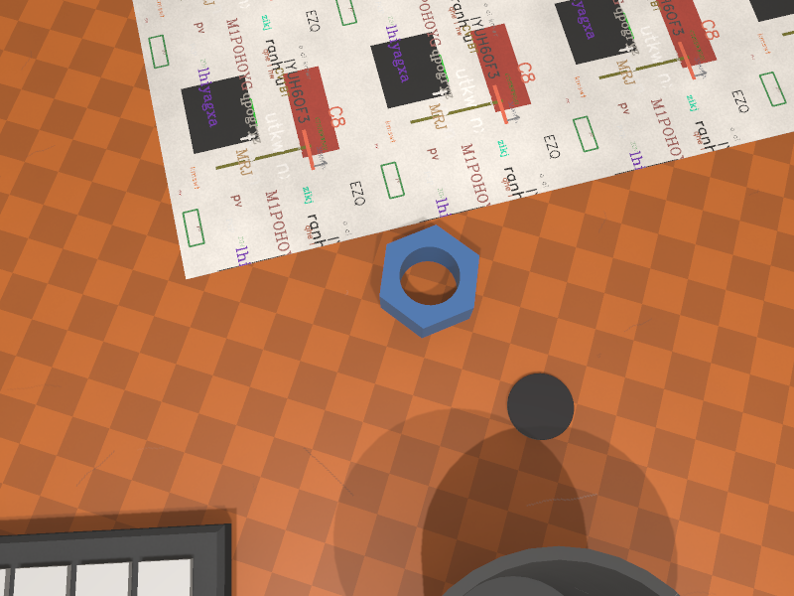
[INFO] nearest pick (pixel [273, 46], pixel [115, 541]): Pixel [115, 541]
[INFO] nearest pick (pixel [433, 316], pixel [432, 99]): Pixel [433, 316]
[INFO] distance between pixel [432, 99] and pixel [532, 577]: 18 centimeters
